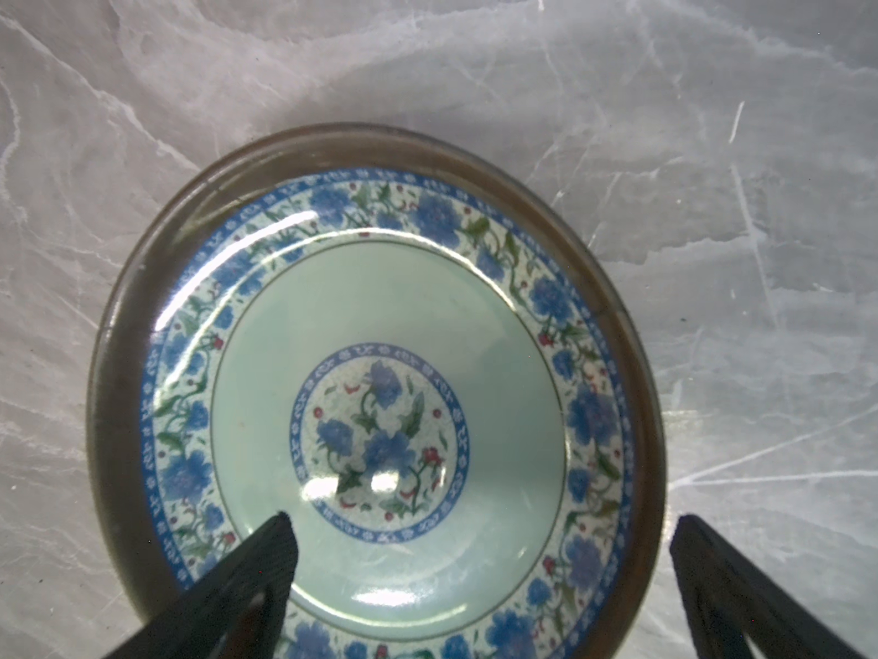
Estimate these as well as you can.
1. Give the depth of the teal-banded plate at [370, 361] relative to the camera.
4.1 inches
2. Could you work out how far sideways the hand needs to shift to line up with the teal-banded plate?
Left 1.3 inches
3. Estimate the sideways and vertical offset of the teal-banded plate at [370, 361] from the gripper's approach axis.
Left 1.3 inches and up 1.2 inches
